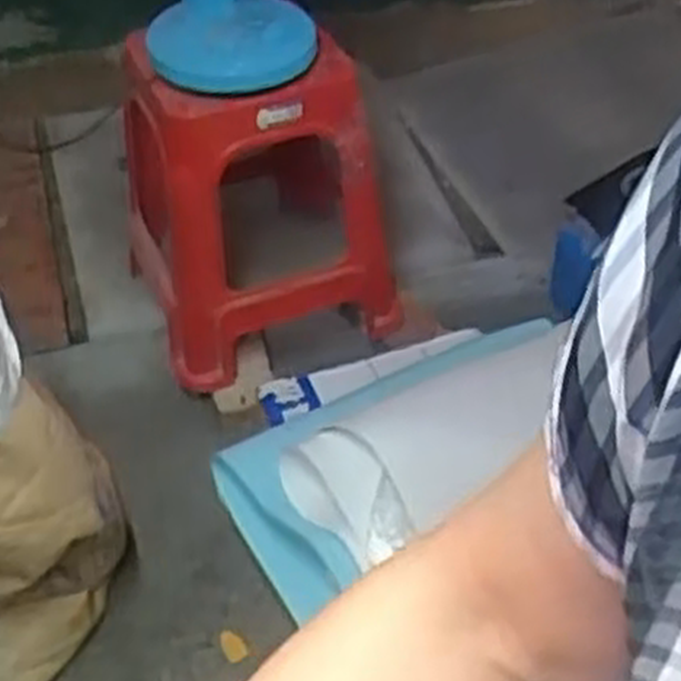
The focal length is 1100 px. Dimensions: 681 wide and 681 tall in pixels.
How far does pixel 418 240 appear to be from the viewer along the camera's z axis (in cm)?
210.3

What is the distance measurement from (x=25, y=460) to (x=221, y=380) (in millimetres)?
658

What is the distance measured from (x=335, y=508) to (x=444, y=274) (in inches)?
33.28

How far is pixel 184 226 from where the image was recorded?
1.61m

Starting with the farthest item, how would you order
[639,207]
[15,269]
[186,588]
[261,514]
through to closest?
[15,269], [186,588], [261,514], [639,207]

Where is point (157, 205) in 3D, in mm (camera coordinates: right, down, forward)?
(-325, -239, 1920)

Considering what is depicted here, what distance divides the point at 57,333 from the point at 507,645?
63.61 inches

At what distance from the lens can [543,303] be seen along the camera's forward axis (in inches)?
83.30

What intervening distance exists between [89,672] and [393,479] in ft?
1.63

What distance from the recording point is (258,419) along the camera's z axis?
1732 millimetres

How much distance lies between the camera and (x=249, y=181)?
200.5 centimetres

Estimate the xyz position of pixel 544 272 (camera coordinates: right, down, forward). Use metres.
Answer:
(0.389, -0.133, 2.137)

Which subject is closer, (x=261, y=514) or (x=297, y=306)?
(x=261, y=514)

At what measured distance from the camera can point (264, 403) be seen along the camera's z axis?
164.0cm

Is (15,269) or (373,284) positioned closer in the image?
(373,284)

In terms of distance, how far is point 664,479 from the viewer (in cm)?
28.4

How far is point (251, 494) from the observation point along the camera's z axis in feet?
4.71

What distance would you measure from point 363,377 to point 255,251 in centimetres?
41.7

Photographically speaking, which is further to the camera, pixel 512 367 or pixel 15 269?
pixel 15 269

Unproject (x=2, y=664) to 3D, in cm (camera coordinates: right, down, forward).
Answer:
(-43.4, 41.1, 143.3)

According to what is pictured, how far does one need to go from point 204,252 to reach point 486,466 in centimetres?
53.9

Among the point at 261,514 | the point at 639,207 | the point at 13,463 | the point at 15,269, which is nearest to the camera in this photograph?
the point at 639,207

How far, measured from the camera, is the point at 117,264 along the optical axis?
6.568 feet
